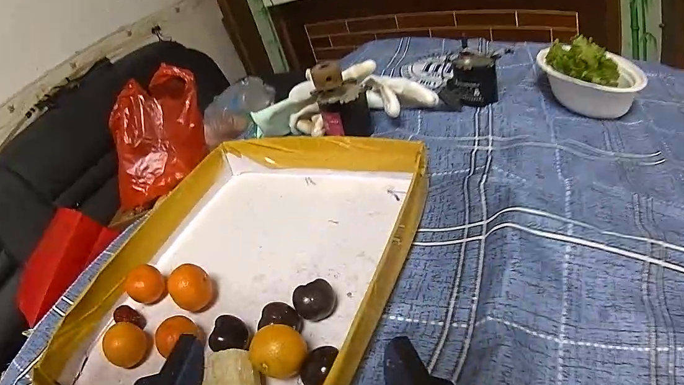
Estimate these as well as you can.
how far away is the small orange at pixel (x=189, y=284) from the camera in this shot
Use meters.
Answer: Looks like 0.28 m.
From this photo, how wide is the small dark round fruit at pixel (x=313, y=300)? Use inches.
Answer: I'd estimate 1 in.
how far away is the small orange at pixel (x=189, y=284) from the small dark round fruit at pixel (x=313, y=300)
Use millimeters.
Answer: Somewhere around 98 mm.
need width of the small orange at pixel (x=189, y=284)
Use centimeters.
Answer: roughly 4 cm
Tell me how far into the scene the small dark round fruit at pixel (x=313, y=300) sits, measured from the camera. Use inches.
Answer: The small dark round fruit at pixel (x=313, y=300) sits about 10 in away.
